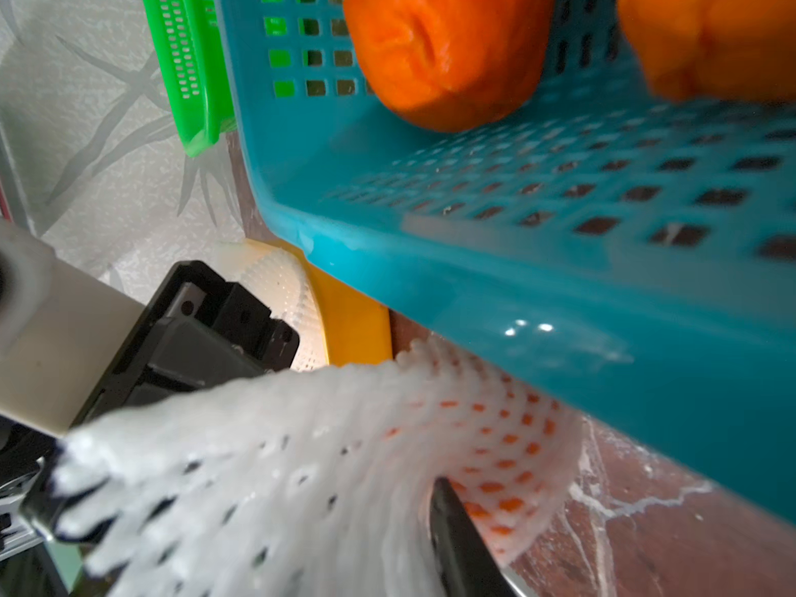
Prompt: State the up/down offset of the blue basket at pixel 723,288 from the gripper's pointing line in the tool frame.
Response: 7.3 cm up

Prompt: What is the vertical displacement of the orange at pixel 451,46 from the gripper axis in the gripper's own frame?
Response: 10.3 cm up

Prompt: What lateral correction lines the TCP up with the orange at pixel 451,46?
Response: 2.2 cm right

Prompt: How far must the end effector move forward until its tips are level with the orange at pixel 451,46?
Response: 5.9 cm

Prompt: If the gripper were to line up with the blue basket, would it shift left or right?
Response: Right

